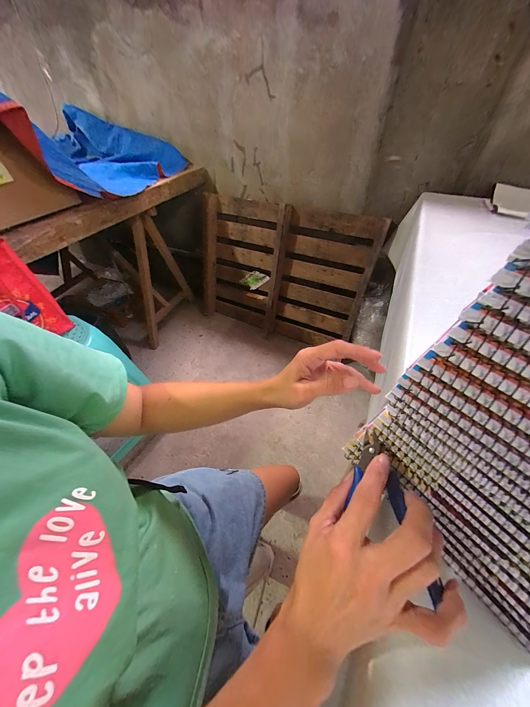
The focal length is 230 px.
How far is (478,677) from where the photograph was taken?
0.573ft

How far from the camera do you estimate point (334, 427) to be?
1.103 meters

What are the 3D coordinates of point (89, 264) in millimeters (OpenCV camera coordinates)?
(-1452, -735, 1936)

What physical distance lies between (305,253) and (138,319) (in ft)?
3.698

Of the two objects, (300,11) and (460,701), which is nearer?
(460,701)

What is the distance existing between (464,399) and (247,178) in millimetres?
1424

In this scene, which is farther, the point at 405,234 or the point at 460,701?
the point at 405,234

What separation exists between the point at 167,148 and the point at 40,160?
28.01 inches

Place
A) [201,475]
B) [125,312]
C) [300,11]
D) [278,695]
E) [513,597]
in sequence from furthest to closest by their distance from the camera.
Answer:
1. [125,312]
2. [300,11]
3. [201,475]
4. [513,597]
5. [278,695]

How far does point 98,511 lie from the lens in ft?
0.612

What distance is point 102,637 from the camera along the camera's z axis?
156mm

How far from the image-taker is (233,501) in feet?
1.341

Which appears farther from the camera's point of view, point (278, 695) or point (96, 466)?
point (96, 466)

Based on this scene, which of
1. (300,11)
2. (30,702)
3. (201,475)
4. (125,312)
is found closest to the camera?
(30,702)

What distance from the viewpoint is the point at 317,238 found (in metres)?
1.165

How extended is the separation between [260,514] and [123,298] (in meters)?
1.605

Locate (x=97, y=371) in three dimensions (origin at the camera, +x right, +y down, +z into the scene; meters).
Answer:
(-0.185, 0.020, 0.259)

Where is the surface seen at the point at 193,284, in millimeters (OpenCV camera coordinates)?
(-518, -500, 1688)

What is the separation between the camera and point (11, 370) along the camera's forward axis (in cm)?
18.1

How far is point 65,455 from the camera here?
7.29 inches

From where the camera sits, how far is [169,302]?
1.528 metres

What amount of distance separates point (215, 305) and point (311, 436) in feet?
3.448

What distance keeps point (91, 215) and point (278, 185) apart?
833 millimetres
